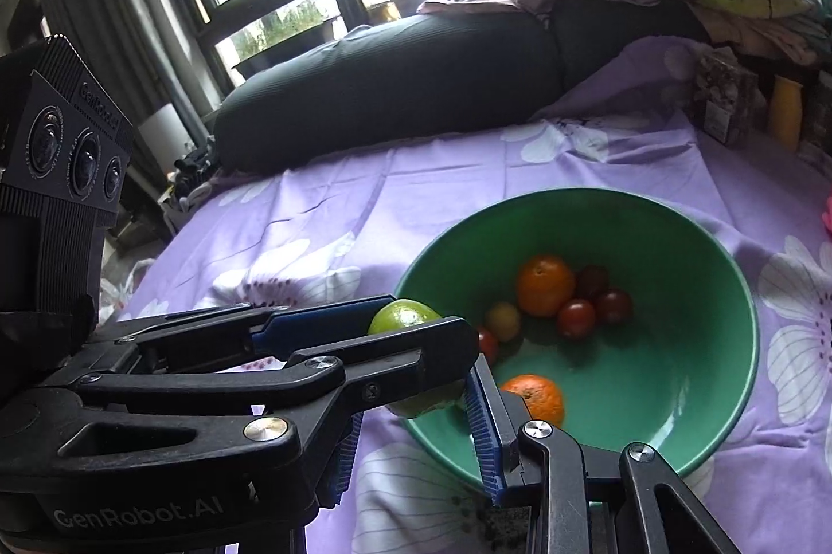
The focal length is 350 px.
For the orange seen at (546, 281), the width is 43 mm.
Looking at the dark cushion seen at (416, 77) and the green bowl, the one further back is the dark cushion.
